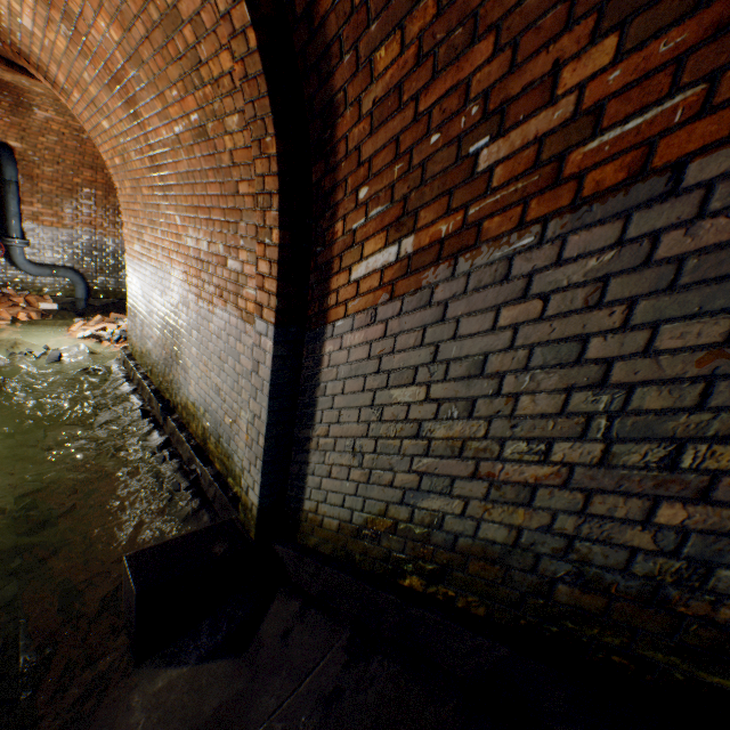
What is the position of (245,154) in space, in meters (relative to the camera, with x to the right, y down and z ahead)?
(-0.78, -1.37, 2.38)

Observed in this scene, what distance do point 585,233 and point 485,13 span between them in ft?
2.73

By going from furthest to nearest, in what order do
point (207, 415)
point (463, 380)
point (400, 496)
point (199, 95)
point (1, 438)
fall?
point (1, 438), point (207, 415), point (199, 95), point (400, 496), point (463, 380)

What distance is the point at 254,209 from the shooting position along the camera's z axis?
98.9 inches

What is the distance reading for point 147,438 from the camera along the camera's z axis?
4.39 metres

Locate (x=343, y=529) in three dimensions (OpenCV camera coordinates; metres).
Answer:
(-0.13, 0.98, 2.17)

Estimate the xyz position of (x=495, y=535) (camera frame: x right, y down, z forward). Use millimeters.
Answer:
(517, 675, 1445)

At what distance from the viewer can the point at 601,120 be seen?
3.51ft

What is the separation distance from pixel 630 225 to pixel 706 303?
29cm

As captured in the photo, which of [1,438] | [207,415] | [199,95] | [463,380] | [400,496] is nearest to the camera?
[463,380]

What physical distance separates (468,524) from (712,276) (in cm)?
117

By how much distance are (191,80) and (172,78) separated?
11.9 inches

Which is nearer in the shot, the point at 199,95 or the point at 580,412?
the point at 580,412

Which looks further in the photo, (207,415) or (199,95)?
(207,415)

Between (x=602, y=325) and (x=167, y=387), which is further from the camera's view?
(x=167, y=387)

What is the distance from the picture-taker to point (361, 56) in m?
1.57

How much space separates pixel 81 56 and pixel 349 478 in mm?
4677

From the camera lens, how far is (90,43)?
3170 mm

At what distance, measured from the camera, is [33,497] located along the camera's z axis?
3.51 metres

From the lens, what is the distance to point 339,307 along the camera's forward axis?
79.9 inches

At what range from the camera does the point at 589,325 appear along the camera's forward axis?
1.15 m

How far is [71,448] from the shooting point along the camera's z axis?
4.36 m

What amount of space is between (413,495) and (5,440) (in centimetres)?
549
